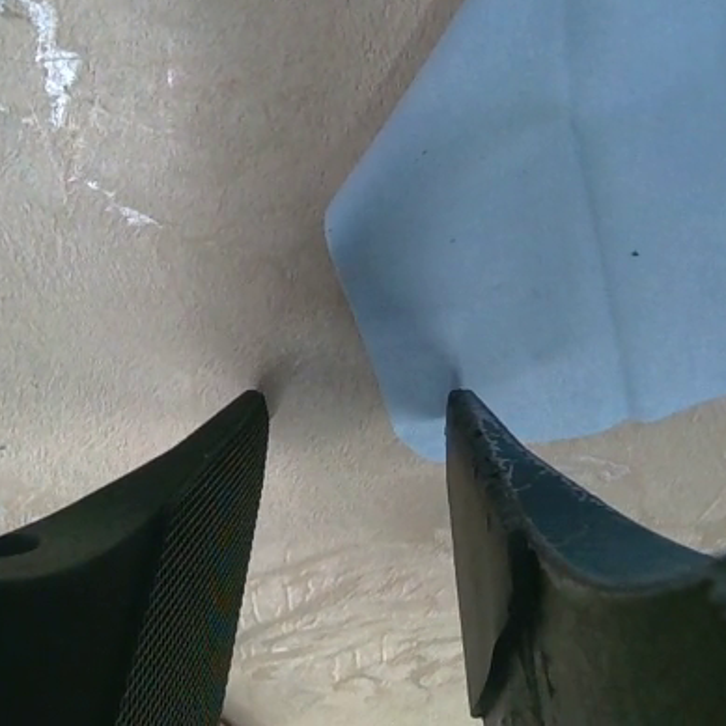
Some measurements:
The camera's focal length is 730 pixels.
Where does the light blue cloth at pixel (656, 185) sit, left or right, with respect to the gripper?

right

how far is the light blue cloth in front of gripper along the direction its pointing
I need it in cm.

2.0

